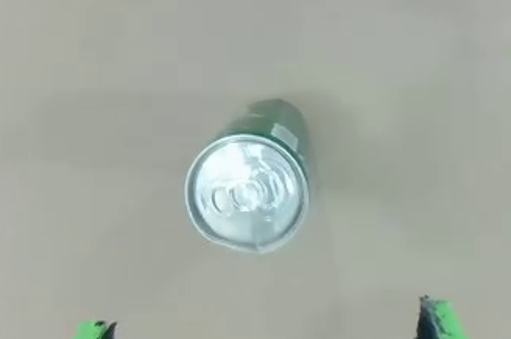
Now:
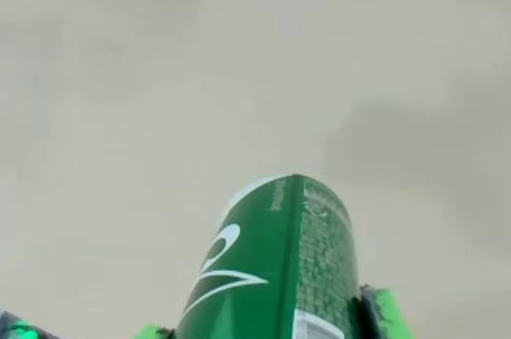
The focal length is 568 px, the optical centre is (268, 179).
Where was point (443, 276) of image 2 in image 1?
[66, 226]
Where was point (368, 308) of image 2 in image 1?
on the gripper
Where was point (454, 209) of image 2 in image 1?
[54, 166]
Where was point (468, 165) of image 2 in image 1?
[52, 127]
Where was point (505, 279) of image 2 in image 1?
[109, 214]
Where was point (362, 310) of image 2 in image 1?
on the gripper
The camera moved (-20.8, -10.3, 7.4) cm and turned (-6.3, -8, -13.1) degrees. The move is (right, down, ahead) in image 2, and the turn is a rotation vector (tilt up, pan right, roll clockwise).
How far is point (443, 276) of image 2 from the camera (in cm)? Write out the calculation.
Same point in image 1: (66, 226)
Lens distortion: too large to triangulate
Estimated depth ~ 35.7 cm
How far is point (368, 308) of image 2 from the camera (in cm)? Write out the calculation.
Same point in image 1: it moves with the camera, so can't triangulate
Estimated depth ~ 13.2 cm
